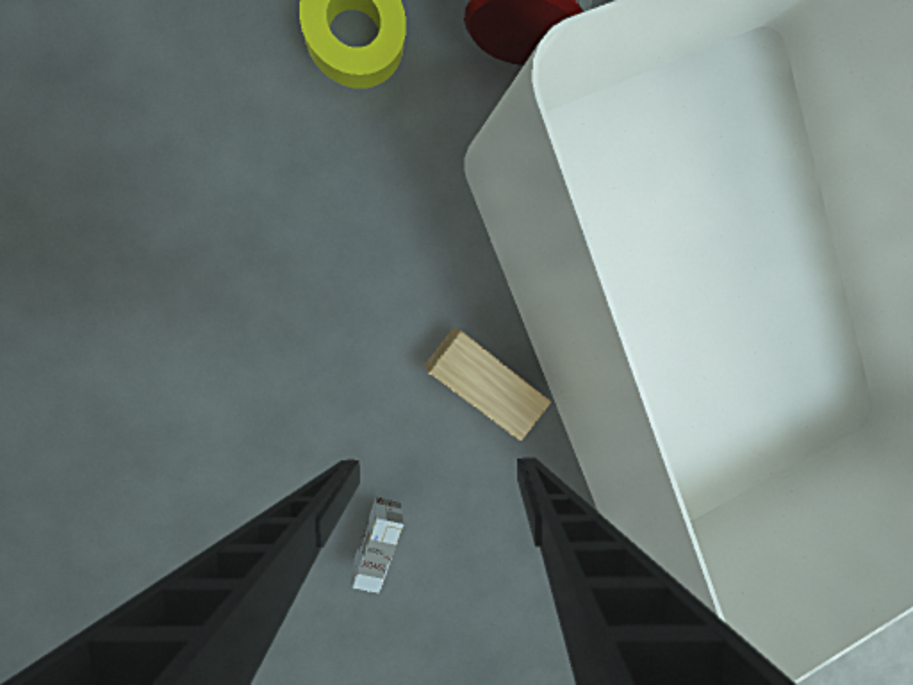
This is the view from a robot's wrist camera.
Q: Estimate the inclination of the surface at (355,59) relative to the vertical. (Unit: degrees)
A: 90
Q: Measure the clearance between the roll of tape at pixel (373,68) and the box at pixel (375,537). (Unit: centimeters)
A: 28.0
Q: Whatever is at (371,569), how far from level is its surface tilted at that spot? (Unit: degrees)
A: 1
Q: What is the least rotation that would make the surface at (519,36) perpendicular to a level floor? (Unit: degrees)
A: 0
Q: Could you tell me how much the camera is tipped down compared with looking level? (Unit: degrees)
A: 77
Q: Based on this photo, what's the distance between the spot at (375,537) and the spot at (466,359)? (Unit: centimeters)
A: 13.3
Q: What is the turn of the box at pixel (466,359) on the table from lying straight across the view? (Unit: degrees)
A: 38
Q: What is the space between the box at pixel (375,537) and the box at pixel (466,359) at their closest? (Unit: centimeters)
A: 9.1
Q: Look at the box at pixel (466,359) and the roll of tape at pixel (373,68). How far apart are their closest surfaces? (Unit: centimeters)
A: 16.8
